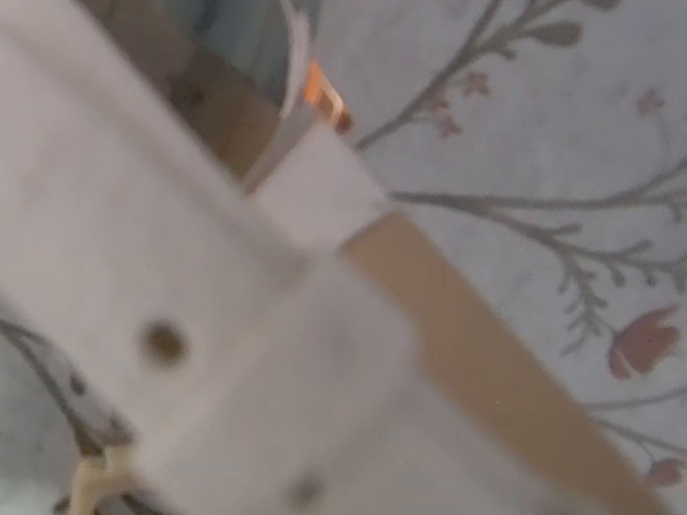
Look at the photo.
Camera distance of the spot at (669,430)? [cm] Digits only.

13

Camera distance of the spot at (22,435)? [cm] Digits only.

8

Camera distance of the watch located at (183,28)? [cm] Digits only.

6

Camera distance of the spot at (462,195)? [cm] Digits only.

9

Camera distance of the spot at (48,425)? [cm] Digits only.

8

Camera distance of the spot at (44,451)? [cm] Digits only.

8

